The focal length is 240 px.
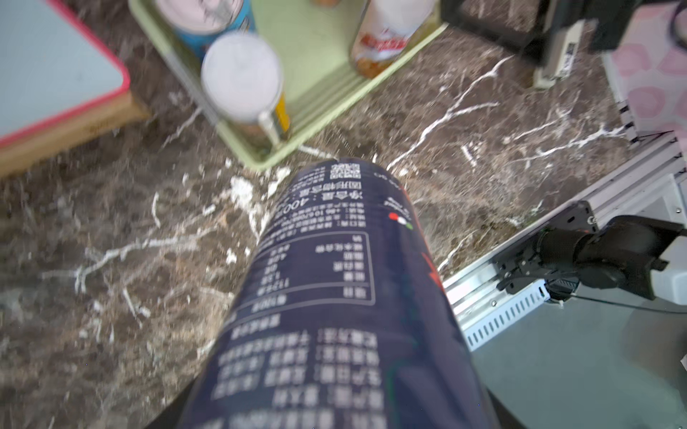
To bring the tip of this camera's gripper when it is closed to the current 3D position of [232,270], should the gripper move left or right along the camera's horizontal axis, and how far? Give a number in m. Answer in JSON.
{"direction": "left", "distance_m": 0.151}

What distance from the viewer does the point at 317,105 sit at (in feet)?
1.147

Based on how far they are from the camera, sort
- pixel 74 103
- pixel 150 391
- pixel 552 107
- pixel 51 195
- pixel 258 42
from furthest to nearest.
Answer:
pixel 552 107 → pixel 150 391 → pixel 51 195 → pixel 74 103 → pixel 258 42

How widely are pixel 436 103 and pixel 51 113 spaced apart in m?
0.479

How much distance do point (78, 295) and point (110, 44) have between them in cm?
31.4

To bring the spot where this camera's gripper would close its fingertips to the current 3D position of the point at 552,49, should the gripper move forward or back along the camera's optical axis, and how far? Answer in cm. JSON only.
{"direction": "forward", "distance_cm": 4.4}

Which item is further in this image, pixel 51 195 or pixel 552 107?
pixel 552 107

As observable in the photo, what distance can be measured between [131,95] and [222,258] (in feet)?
0.693

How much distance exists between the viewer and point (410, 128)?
373 mm

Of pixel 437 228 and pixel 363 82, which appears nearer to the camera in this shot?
pixel 363 82

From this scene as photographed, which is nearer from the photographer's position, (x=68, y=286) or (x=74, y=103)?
(x=74, y=103)

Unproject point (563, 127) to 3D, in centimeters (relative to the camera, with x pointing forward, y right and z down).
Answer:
(41.2, 39.1, -13.8)

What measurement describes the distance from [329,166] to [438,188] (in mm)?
321

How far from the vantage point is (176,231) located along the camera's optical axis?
336mm

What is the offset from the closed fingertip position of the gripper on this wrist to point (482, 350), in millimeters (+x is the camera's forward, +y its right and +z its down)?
(322, 255, 172)

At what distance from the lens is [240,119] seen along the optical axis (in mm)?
208

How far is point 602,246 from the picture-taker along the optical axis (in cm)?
32.3

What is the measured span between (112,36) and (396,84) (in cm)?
38.5

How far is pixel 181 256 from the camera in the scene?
1.113 feet

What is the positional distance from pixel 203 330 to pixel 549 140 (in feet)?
2.054

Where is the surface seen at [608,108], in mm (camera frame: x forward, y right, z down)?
(421, 479, -174)

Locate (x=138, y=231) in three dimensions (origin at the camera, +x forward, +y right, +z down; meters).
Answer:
(0.329, -0.270, 0.022)

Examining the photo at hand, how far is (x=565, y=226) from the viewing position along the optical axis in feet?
1.362

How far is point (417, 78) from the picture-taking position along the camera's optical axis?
0.369m

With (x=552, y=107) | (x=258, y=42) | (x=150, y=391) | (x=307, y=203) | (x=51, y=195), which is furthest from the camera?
(x=552, y=107)

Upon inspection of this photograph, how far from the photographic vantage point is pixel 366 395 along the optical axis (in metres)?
0.046

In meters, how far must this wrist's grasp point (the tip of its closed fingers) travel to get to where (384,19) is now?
0.276
